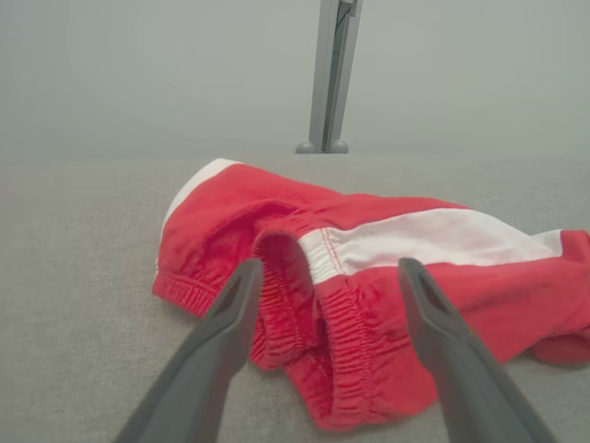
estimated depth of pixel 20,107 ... 61 centimeters.
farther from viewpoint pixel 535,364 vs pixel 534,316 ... Pixel 535,364.
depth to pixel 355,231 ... 16 centimeters.
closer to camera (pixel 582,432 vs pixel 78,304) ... Pixel 582,432.
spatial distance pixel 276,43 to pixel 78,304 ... 53 centimeters.
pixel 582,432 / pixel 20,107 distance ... 81 centimeters.
